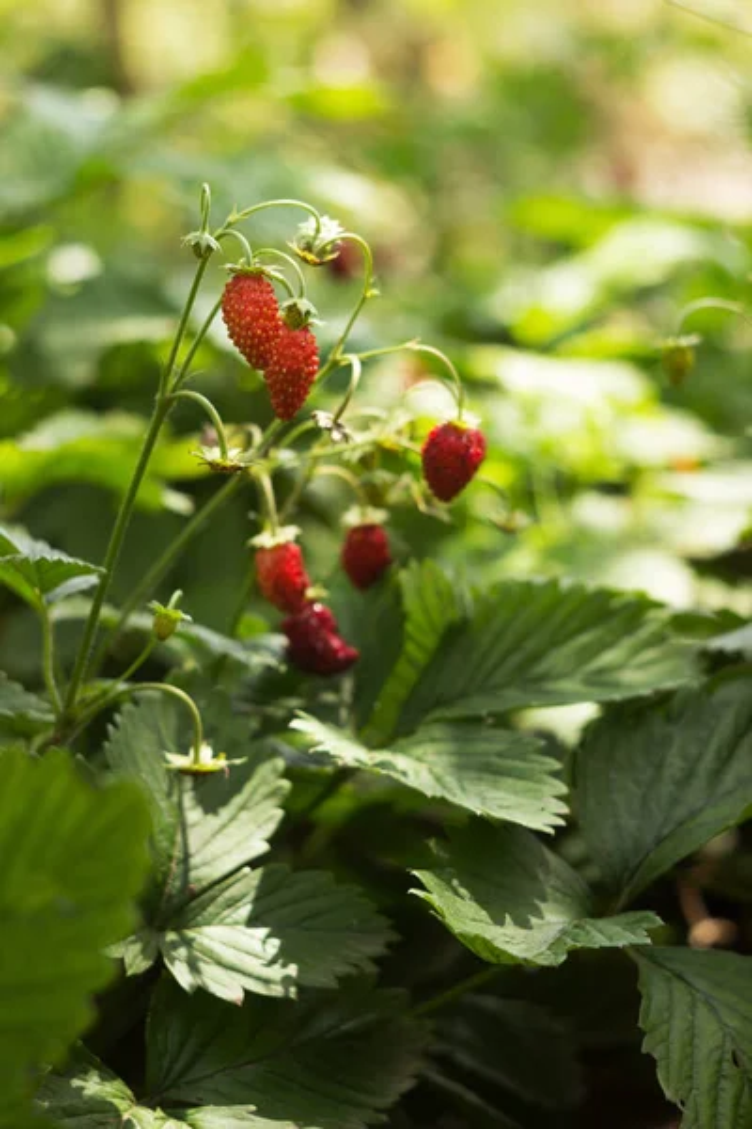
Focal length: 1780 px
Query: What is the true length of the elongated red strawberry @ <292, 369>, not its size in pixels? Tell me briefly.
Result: It's about 1.5 centimetres long.
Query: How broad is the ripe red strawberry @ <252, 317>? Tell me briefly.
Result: I'd estimate 0.9 centimetres.
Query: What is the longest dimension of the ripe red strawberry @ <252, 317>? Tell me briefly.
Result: Probably 1.5 centimetres.
